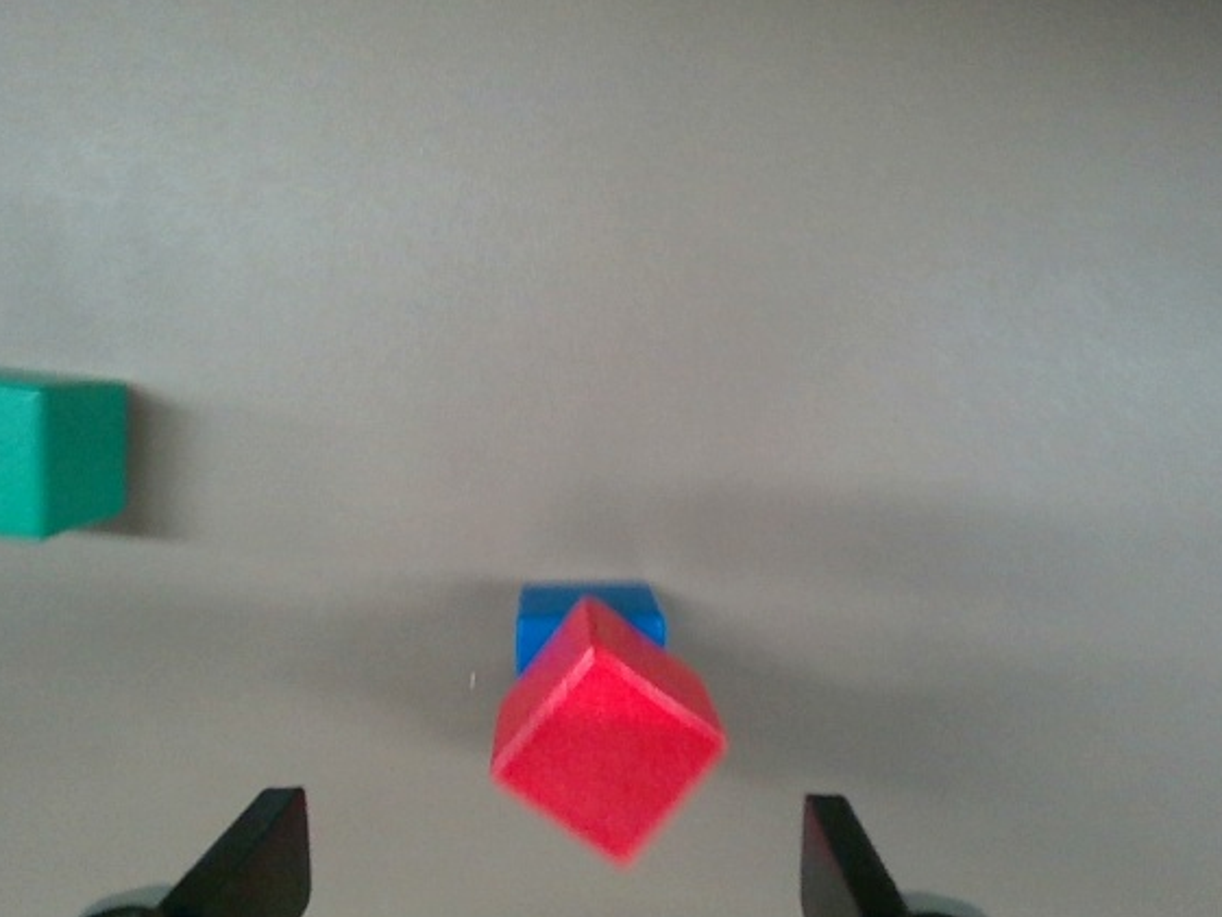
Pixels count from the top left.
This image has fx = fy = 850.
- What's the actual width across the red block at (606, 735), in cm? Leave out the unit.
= 6.0
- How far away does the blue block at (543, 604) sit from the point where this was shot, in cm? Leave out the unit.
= 29.7
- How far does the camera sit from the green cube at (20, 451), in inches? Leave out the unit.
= 10.1
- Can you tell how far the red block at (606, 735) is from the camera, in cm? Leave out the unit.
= 23.6
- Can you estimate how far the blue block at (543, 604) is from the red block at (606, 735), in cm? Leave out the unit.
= 7.2
